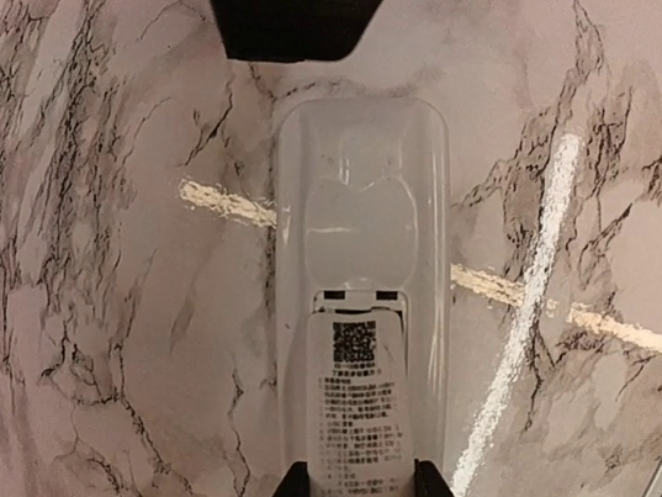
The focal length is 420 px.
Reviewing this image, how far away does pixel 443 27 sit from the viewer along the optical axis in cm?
12.4

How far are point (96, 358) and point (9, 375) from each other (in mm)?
62

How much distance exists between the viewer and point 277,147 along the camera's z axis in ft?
0.43

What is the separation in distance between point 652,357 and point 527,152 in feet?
0.28

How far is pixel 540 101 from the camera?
12.0cm

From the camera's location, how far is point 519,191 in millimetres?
121

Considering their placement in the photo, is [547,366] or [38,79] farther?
[38,79]

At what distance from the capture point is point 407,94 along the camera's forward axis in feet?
0.41

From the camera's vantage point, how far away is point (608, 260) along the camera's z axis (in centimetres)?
11.6

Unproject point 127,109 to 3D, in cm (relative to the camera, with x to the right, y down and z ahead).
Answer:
(-7.7, -5.3, 14.0)

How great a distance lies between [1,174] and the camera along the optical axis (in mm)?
150

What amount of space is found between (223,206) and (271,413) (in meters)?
0.07

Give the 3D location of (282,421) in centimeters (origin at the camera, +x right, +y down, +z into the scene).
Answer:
(-1.7, 5.7, 13.0)

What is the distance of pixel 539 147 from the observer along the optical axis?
0.393 feet

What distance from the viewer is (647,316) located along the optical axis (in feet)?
0.37

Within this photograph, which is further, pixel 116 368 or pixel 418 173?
pixel 116 368

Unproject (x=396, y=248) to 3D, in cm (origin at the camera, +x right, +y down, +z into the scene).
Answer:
(1.7, 0.0, 10.8)

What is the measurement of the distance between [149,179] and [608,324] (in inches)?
6.52

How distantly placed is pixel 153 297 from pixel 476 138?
0.12 metres

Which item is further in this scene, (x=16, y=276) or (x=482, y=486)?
(x=16, y=276)

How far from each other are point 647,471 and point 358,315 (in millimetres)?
133
